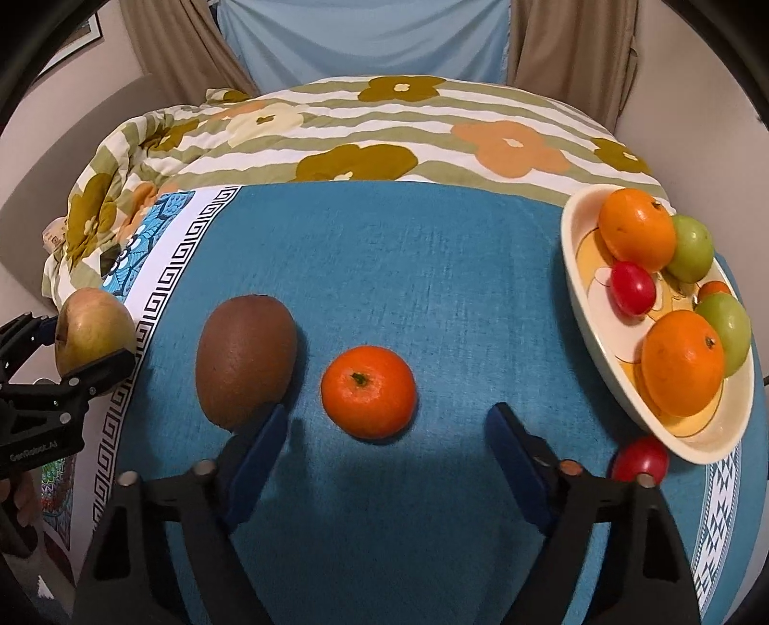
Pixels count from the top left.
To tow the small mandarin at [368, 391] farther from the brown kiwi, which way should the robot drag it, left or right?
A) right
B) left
A
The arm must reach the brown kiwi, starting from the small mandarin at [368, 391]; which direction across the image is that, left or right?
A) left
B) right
A
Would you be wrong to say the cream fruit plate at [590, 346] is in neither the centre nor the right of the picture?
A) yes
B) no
A
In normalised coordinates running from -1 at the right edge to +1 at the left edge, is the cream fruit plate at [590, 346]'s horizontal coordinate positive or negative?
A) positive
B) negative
B
